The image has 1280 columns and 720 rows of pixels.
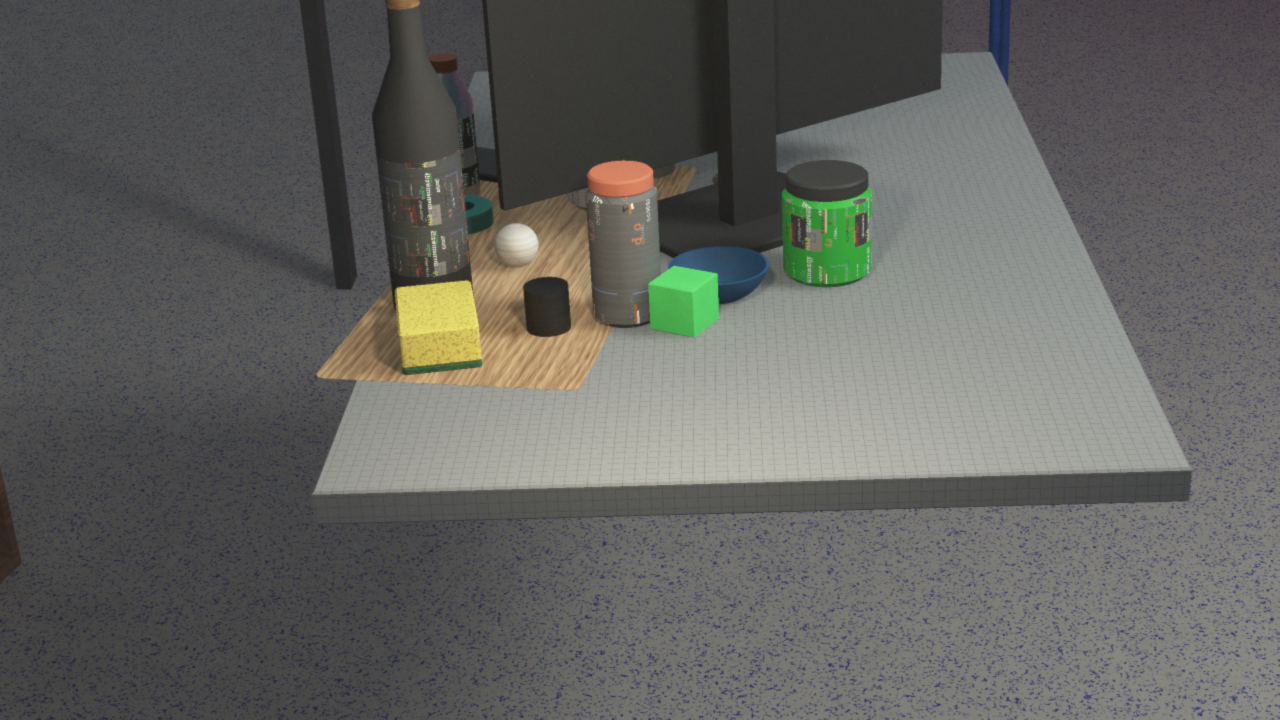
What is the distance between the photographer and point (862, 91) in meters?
1.977

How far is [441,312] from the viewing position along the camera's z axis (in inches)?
65.65

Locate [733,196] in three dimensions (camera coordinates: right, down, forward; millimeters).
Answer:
(93, -162, 1888)

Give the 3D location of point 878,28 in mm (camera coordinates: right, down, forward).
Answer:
(246, -342, 1961)

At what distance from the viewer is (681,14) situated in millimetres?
1812

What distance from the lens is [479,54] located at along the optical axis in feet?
17.385

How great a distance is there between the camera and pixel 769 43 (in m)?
1.851

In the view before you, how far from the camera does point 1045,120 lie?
4.539 meters

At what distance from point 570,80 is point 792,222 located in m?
0.244

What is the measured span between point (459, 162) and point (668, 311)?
0.777ft

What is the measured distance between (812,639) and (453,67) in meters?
1.013

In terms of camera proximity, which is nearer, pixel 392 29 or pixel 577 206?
pixel 392 29

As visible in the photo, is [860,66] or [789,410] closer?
[789,410]

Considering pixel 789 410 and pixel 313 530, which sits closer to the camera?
pixel 789 410

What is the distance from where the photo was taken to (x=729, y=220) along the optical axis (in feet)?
6.254

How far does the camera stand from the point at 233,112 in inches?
193.72

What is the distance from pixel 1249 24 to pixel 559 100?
3901 mm
